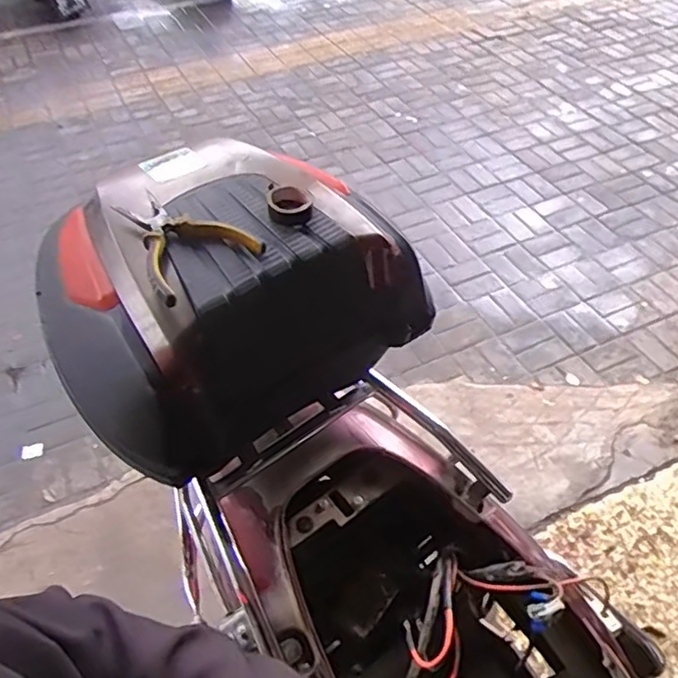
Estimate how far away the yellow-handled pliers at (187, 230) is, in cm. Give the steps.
Edge pixels: (162, 301), (263, 242)
True span across the line of sight: about 10.9 cm
Span in the image = sqrt((263 - 162)^2 + (301 - 242)^2) = 117 px
Focal length: about 610 px
Distance = focal length * true span / span in the image = 610 * 10.9 / 117 = 56.8 cm
